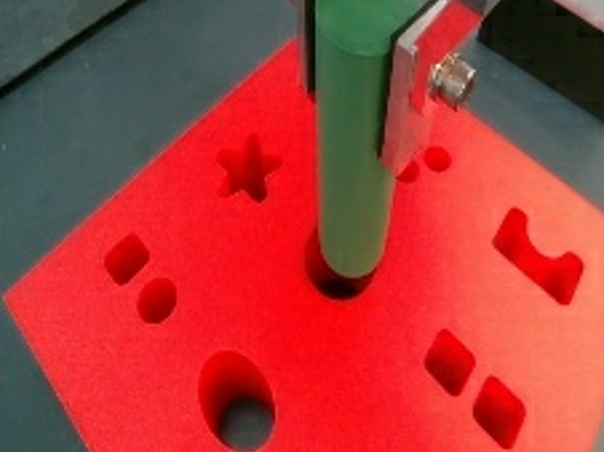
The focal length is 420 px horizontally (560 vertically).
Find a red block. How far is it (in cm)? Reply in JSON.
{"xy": [471, 378], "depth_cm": 18.1}
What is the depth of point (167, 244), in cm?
20.6
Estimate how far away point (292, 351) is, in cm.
18.4
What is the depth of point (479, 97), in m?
0.335
